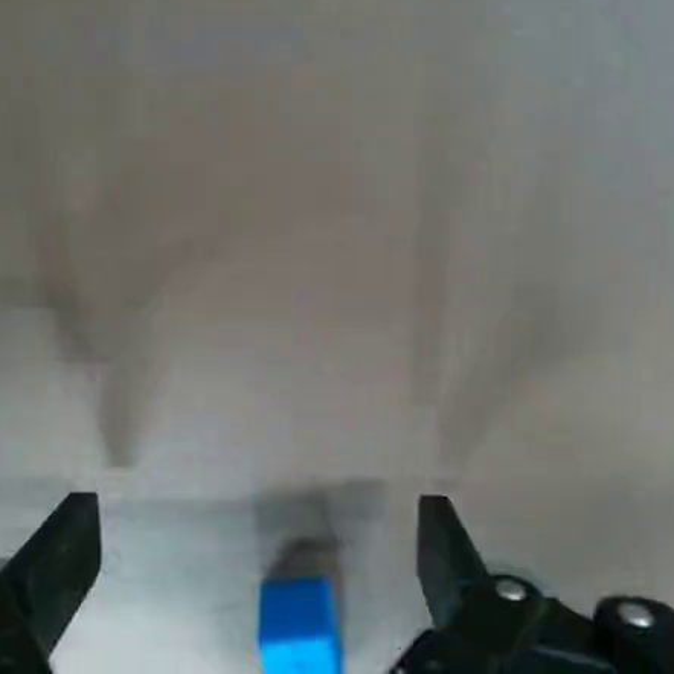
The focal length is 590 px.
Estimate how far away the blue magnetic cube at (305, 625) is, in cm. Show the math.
Real size ≈ 2.0 cm
Endpoints: (259, 625), (336, 625)
Size in the image = 336 - 259 = 77 px
Distance from the camera = focal length * real size / size in the image = 590 * 2.0 / 77 = 15.3 cm
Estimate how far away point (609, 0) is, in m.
0.117
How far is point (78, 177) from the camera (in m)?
0.130
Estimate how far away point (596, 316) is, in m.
0.142
